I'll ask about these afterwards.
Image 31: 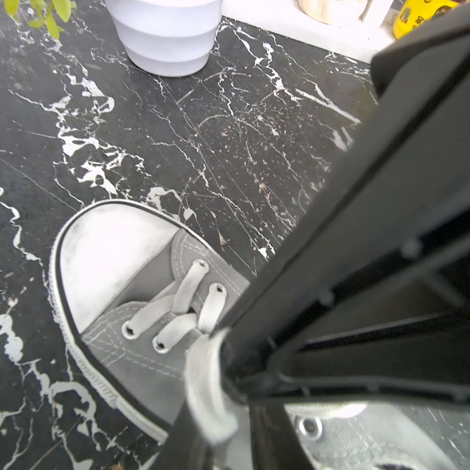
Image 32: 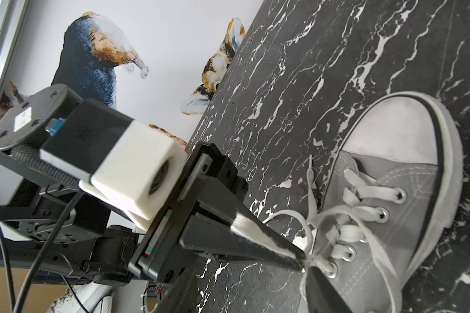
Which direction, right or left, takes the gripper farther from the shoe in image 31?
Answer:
Right.
